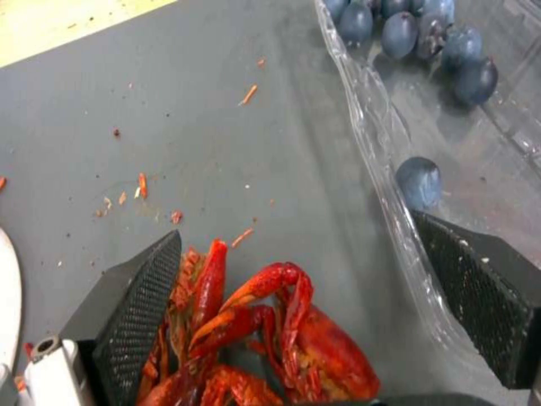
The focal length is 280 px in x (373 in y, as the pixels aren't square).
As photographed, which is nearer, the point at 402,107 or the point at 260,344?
the point at 260,344

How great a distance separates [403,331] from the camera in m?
0.118

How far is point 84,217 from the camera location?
189 millimetres

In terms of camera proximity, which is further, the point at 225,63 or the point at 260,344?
the point at 225,63

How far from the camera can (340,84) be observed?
0.182 m

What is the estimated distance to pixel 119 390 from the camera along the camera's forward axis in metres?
0.074

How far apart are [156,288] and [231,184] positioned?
82mm

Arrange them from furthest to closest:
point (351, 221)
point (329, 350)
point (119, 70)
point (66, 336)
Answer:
point (119, 70), point (351, 221), point (329, 350), point (66, 336)

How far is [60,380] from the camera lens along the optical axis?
6.1 centimetres

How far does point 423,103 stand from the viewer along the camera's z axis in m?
0.160

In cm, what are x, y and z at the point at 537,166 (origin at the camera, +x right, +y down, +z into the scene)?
(13.0, -1.5, 13.1)

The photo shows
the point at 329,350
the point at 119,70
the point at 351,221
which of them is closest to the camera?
the point at 329,350

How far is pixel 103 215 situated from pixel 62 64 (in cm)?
17.8

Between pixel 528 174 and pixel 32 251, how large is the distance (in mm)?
294

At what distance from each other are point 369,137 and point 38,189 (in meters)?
0.244

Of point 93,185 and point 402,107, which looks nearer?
point 402,107

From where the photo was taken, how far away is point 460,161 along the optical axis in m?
0.141

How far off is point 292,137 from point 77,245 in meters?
0.151

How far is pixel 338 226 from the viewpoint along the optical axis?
14.4 centimetres

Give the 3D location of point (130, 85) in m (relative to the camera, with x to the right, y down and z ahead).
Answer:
(-0.119, -0.079, 0.236)

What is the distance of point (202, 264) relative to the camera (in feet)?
0.448

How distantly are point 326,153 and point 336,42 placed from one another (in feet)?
0.228

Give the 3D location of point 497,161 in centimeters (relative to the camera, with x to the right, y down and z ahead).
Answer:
(11.5, -1.7, 13.6)
